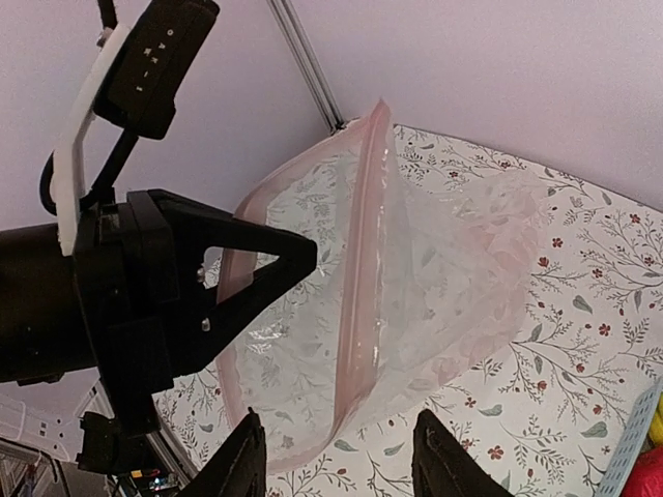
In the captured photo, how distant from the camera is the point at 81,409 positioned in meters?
0.551

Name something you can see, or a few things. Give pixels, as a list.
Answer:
- bag (436,269)

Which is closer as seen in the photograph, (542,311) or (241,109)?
(542,311)

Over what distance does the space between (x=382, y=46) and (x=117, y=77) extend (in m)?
0.576

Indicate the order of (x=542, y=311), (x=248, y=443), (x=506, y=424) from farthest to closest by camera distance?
(x=542, y=311)
(x=506, y=424)
(x=248, y=443)

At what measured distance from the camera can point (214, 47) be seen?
0.538m

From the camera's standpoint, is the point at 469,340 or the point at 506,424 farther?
the point at 469,340

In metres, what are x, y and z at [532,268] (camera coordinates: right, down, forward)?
(0.269, 0.030, 0.423)

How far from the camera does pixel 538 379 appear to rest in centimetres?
34.4

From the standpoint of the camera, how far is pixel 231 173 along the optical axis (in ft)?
2.200

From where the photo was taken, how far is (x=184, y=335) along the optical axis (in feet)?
0.388

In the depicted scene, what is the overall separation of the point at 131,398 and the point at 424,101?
0.643m

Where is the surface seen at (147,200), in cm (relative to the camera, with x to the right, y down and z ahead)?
(-7.0, -1.7, 12.0)

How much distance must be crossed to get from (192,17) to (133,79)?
27mm

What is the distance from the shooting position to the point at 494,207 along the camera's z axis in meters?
0.501

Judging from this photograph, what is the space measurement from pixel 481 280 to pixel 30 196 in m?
0.666

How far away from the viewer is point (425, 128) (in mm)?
654

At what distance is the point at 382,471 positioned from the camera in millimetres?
347
